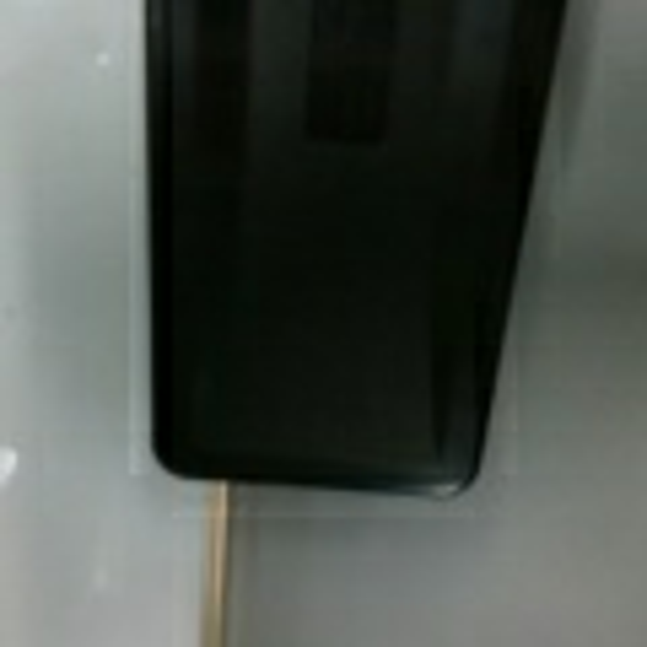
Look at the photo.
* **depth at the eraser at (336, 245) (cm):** 11
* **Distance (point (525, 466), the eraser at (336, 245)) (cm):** 8
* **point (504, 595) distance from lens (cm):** 18
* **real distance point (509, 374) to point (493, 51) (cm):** 7
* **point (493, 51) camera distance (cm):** 10
